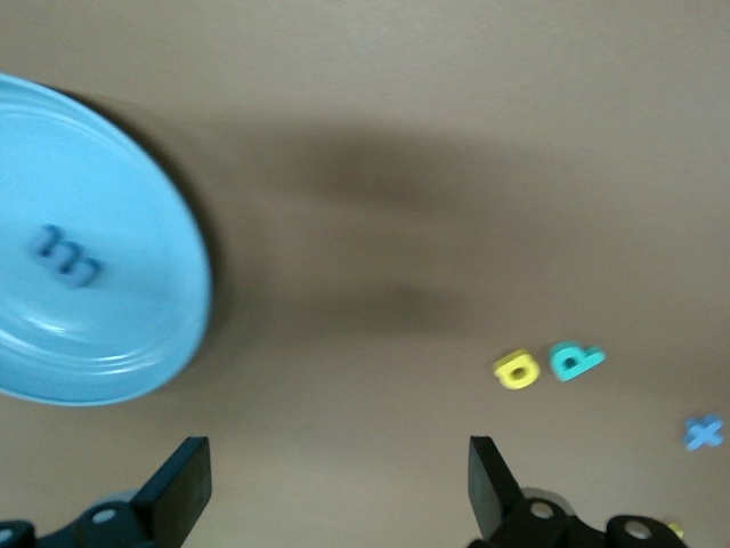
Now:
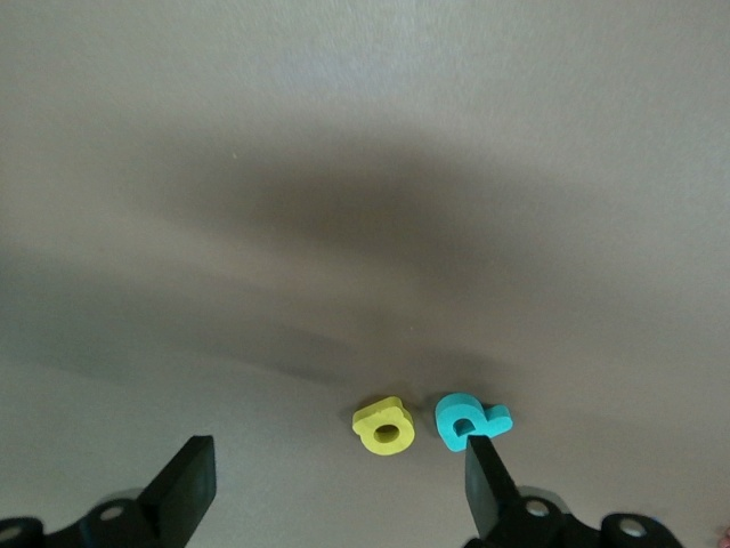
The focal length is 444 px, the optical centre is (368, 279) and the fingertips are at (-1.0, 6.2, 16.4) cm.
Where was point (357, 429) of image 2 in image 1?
[496, 374]
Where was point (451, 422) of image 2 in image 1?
[561, 361]
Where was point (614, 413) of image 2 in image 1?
[676, 342]
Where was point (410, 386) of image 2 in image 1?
[531, 340]
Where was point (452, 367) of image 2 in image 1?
[558, 324]
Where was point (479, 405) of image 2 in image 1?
[580, 347]
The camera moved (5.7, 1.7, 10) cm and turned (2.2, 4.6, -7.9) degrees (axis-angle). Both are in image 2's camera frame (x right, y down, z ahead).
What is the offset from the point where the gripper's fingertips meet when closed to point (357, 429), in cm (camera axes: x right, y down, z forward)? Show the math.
Same point in image 1: (496, 374)
Lens distortion: small
With the camera's turn undone = (496, 374) rotated by (-2.2, -4.6, 7.9) degrees = (444, 404)
Shift in x = 444 - 357 = 87 px
Pixels from centre = 444 - 368 = 76 px
Depth = (focal length * move right - pixels from centre * move ahead) / shift = (444 * 5.7 - 76 * 10) / 87 = (2530.8 - 760) / 87 = 1770.8 / 87 = 20.4 cm
Right of the camera = (x - centre x) * depth / focal length = (357 - 368) * 20.4 / 444 = -0.5 cm
Down from the camera = (y - centre y) * depth / focal length = (429 - 279) * 20.4 / 444 = 6.9 cm
Offset = (right, down, depth) - fingertips = (-0.5, 6.9, 20.4) - (-1.0, 6.2, 16.4) = (0.5, 0.7, 4.0) cm
Would closing now pinch that exact spot? no
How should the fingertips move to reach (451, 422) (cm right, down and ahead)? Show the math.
Same point in image 1: (561, 361)
Lens distortion: small
With the camera's turn undone = (561, 361) rotated by (-2.2, -4.6, 7.9) degrees = (508, 399)
Shift in x = 508 - 451 = 57 px
Pixels from centre = 508 - 368 = 140 px
Depth = (focal length * move right - pixels from centre * move ahead) / shift = (444 * 5.7 - 140 * 10) / 57 = (2530.8 - 1400) / 57 = 1130.8 / 57 = 19.8 cm
Right of the camera = (x - centre x) * depth / focal length = (451 - 368) * 19.8 / 444 = 3.7 cm
Down from the camera = (y - centre y) * depth / focal length = (422 - 279) * 19.8 / 444 = 6.4 cm
Offset = (right, down, depth) - fingertips = (3.7, 6.4, 19.8) - (-1.0, 6.2, 16.4) = (4.7, 0.2, 3.4) cm
Would closing now pinch that exact spot? no
